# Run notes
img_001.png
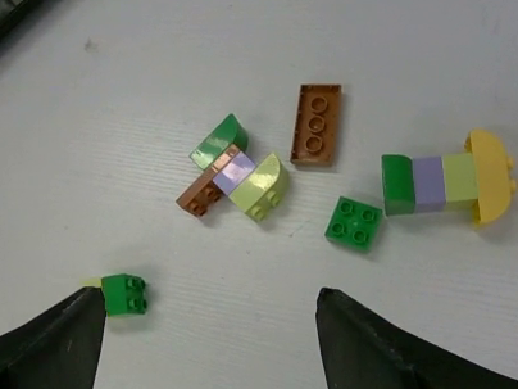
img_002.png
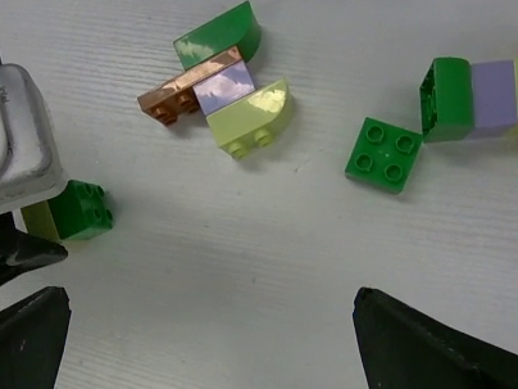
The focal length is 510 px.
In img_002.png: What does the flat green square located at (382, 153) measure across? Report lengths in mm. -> 31 millimeters
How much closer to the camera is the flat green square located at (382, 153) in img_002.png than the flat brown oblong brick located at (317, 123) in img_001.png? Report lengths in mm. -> 126 millimeters
